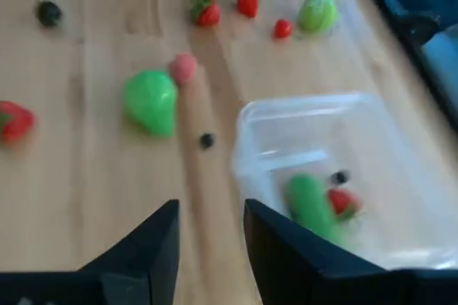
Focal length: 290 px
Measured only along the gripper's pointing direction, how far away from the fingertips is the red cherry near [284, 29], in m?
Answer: 0.335 metres.
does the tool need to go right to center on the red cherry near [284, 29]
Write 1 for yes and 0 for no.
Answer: 1
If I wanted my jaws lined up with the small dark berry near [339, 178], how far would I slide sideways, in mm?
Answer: 153 millimetres right.
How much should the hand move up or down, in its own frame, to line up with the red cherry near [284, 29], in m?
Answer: 0.086 metres up.
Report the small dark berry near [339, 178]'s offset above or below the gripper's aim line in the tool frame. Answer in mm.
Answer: 72 millimetres down.
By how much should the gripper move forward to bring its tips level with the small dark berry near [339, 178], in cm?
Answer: 19.4 centimetres.
